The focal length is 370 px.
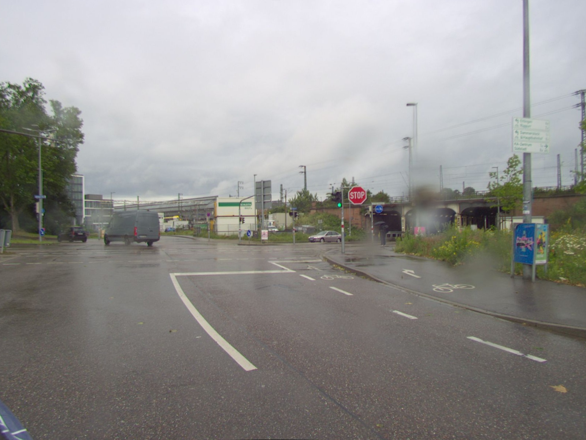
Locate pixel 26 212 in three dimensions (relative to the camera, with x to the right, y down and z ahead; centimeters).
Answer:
(-3774, -106, 5022)

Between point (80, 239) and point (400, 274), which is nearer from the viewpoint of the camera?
point (400, 274)

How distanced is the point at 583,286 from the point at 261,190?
1113 inches

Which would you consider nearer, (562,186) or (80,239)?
(80,239)

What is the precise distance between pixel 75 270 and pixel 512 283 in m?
12.5

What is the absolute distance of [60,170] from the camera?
2131 inches

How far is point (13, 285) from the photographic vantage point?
8.27 metres

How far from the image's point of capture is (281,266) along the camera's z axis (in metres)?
12.7

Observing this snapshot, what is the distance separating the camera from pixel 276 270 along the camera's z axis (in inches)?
442

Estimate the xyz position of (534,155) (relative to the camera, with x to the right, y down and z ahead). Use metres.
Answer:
(5.37, -1.39, 8.35)

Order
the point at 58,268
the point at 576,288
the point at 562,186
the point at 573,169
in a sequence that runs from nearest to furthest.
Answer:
the point at 576,288 → the point at 58,268 → the point at 573,169 → the point at 562,186

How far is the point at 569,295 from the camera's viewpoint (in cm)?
775

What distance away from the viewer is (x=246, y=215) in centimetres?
5553

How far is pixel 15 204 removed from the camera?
48.2 meters

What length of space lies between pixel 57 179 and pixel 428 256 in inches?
2157

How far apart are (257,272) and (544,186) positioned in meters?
47.0

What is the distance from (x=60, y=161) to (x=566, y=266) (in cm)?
5974

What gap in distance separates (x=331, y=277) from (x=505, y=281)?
434 cm

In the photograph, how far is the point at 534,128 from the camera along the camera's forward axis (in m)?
8.28

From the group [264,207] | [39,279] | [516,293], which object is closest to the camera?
[516,293]

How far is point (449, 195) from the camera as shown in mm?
51760

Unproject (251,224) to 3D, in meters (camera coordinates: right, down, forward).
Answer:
(-6.45, 0.67, 55.67)

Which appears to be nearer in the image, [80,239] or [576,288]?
[576,288]
